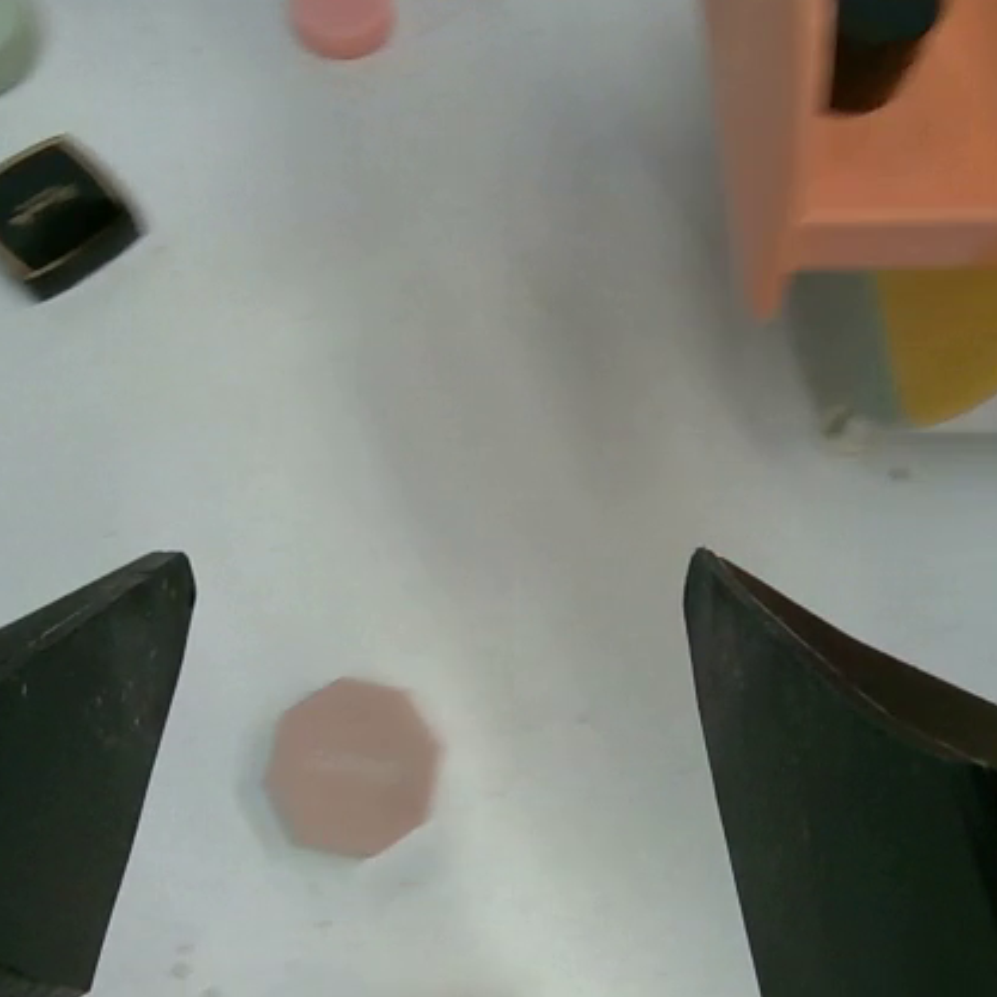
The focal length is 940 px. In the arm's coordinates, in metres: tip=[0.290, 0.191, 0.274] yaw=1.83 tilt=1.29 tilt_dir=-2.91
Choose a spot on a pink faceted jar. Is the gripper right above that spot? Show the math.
Pink faceted jar: pixel (352, 766)
Spot straight below the gripper: (396, 748)
Error right in the image ≈ -0.016 m
Error up in the image ≈ -0.007 m
Image right, in the arm's axes = (cos(yaw), sin(yaw)) = (cos(1.83), sin(1.83)) = (-0.256, 0.967)
Image up, in the arm's axes = (-sin(yaw), cos(yaw)) = (-0.967, -0.256)
Move = error right * image right + error up * image up = -0.016 * (-0.256, 0.967) + (-0.007) * (-0.967, -0.256) = (0.011, -0.014) m
Target = tip + move = (0.290, 0.191) + (0.011, -0.014) = (0.301, 0.177) m
Length of the move = sqrt(0.011^2 + (-0.014)^2) = 0.018 m
Lined up (within 0.02 m)? 0.018 < 0.02, so yes
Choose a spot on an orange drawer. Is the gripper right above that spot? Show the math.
Orange drawer: pixel (955, 127)
Spot straight below the gripper: (396, 748)
Error right in the image ≈ 0.163 m
Error up in the image ≈ 0.173 m
Image right, in the arm's axes = (cos(yaw), sin(yaw)) = (cos(1.83), sin(1.83)) = (-0.256, 0.967)
Image up, in the arm's axes = (-sin(yaw), cos(yaw)) = (-0.967, -0.256)
Move = error right * image right + error up * image up = 0.163 * (-0.256, 0.967) + 0.173 * (-0.967, -0.256) = (-0.209, 0.113) m
Target = tip + move = (0.290, 0.191) + (-0.209, 0.113) = (0.081, 0.304) m
Length of the move = sqrt((-0.209)^2 + 0.113^2) = 0.238 m
Lined up (within 0.02 m)? 0.238 >= 0.02, so no
